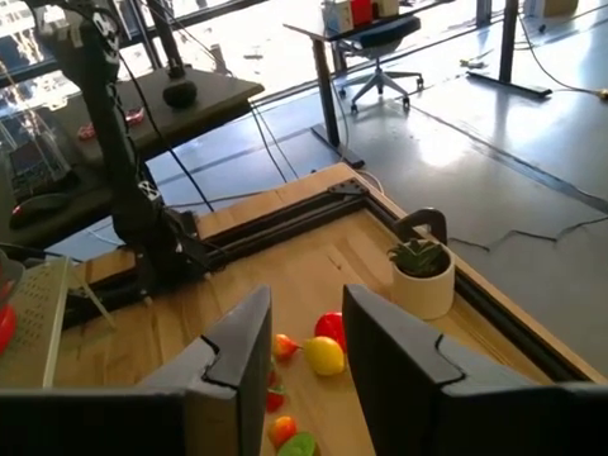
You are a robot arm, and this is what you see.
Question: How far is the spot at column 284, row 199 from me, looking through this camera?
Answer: 82cm

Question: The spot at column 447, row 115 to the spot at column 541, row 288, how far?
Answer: 163cm

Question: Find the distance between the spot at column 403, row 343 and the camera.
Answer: 7cm

